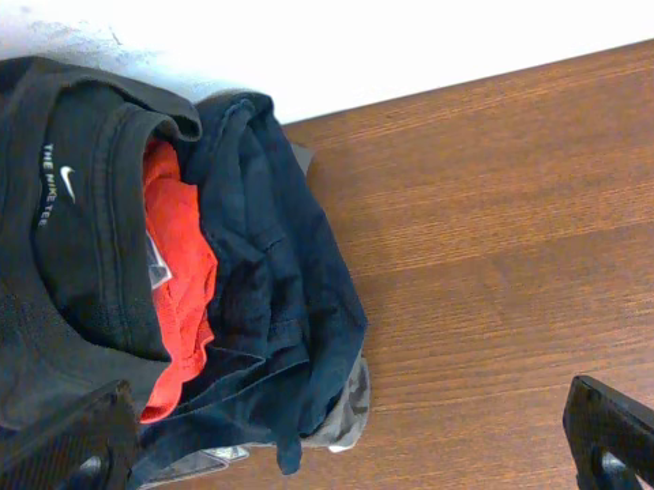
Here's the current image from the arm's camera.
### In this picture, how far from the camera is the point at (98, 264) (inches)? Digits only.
9.3

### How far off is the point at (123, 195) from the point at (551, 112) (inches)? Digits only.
12.7

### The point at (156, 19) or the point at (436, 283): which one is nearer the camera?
point at (156, 19)

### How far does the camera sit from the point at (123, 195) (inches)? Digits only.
9.4

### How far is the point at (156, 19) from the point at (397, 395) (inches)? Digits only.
11.7

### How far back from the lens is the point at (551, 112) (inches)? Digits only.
13.8

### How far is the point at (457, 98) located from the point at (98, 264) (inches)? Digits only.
11.7

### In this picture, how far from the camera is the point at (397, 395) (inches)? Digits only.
12.9

